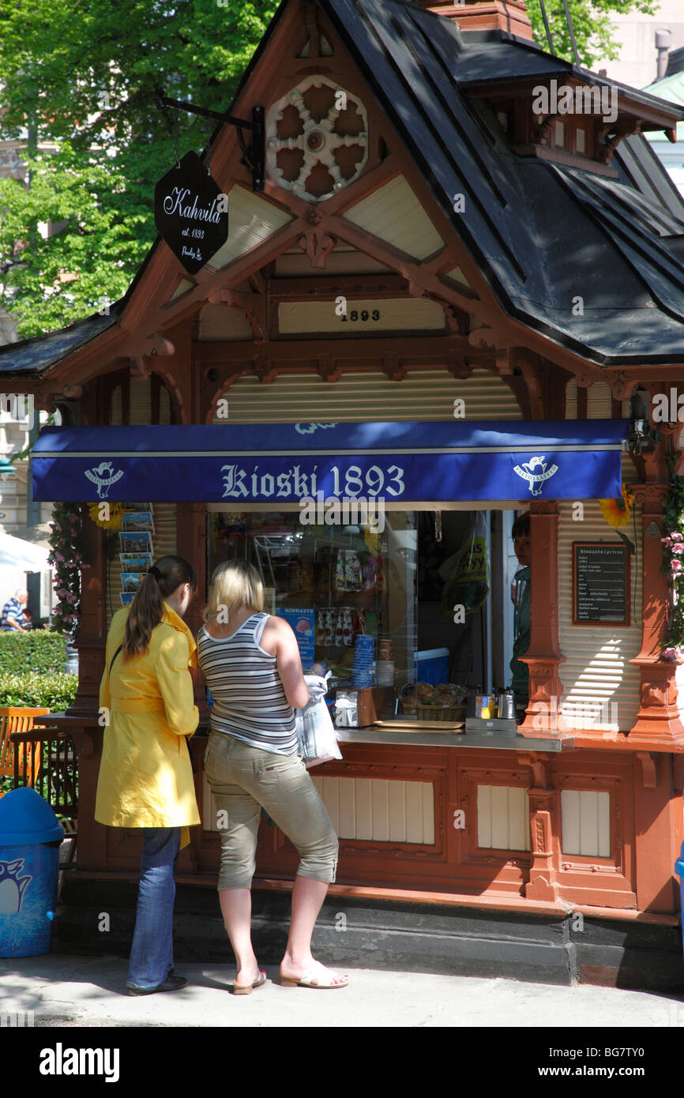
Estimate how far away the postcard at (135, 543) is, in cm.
745.7
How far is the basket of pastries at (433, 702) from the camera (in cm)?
728.9
